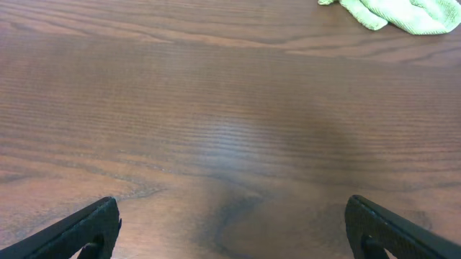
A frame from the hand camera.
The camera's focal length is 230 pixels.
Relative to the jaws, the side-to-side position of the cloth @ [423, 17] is 0.254 meters to the right.
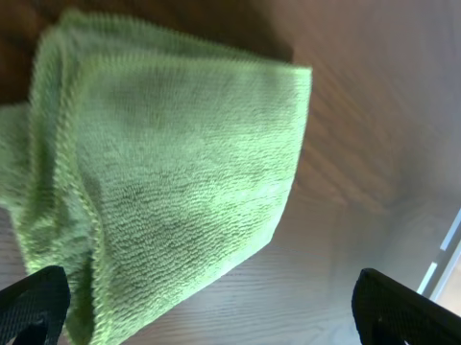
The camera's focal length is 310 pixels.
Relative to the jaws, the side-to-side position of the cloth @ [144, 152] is 0.022 meters to the left.
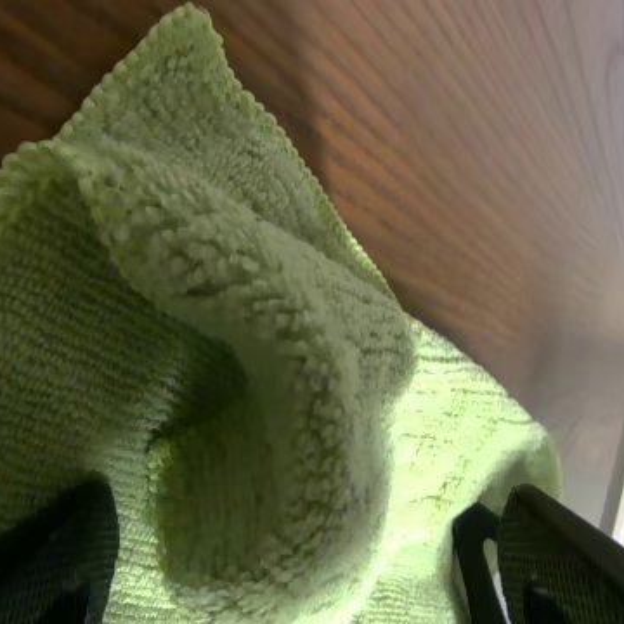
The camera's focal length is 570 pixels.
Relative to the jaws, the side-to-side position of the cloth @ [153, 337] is 0.023 meters to the left.
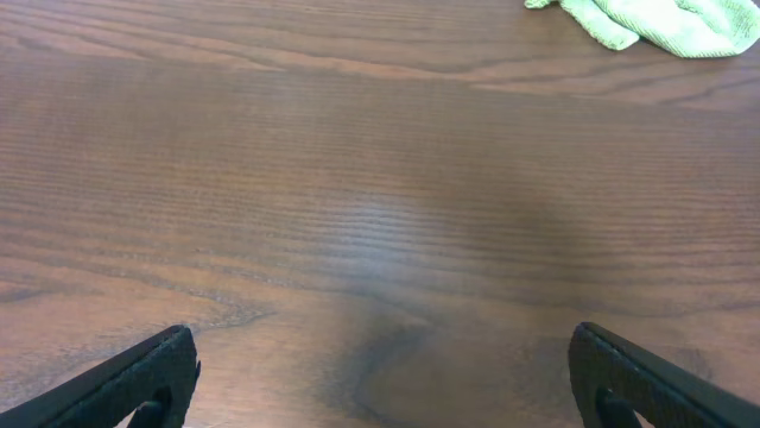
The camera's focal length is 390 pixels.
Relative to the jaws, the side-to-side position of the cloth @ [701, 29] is 0.257 meters to the right.
